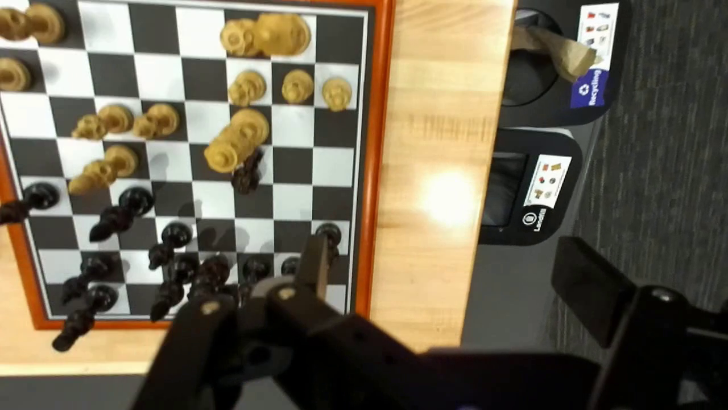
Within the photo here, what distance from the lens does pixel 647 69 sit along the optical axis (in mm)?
1471

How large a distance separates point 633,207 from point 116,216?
72.74 inches

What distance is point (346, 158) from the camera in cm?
41.2

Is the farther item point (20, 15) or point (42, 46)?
point (42, 46)

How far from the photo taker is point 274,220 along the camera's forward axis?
16.96 inches

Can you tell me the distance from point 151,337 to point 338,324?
1.580 feet

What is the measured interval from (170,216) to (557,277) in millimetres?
376

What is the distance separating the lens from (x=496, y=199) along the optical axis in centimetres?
102.2

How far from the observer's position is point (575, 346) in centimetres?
190.7

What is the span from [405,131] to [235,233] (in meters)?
0.205

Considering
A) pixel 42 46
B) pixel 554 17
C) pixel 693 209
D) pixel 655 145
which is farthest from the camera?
pixel 693 209

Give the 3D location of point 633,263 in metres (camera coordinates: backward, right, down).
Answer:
(-1.785, 1.148, 0.251)

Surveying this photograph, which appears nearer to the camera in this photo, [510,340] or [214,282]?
[214,282]

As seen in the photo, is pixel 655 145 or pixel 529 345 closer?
pixel 655 145

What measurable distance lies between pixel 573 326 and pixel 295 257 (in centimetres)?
179.8

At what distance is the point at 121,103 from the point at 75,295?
0.184 meters

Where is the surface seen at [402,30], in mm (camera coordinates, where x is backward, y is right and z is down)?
(-394, 35, -165)

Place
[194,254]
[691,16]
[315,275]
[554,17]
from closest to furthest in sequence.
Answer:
[315,275], [194,254], [554,17], [691,16]

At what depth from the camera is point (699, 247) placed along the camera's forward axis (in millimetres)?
1779

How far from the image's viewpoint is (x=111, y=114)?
365 mm

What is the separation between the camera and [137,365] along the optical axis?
502 millimetres

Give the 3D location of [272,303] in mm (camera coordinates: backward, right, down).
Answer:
(-109, -24, 26)

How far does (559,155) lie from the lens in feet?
3.127
